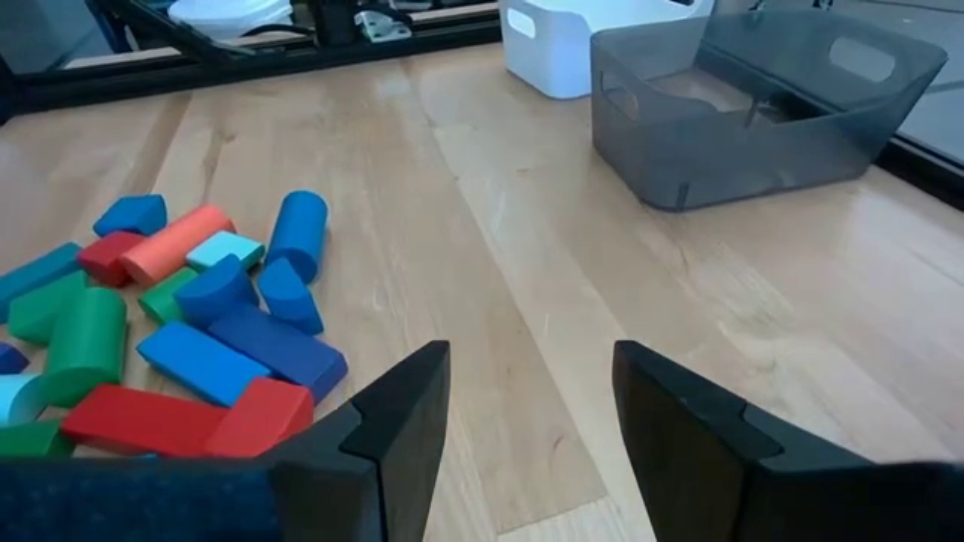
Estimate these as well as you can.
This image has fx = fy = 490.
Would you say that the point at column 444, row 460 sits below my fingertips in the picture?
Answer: yes
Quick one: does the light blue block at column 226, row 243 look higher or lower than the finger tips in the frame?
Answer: higher
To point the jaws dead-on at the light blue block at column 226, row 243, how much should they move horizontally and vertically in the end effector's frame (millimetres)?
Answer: left: 174, then down: 34
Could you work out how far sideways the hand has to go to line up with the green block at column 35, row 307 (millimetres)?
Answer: left: 260
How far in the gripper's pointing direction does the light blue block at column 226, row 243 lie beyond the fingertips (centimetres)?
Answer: 19.8
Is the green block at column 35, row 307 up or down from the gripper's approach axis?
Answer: down
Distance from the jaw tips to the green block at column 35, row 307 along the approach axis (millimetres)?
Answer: 148
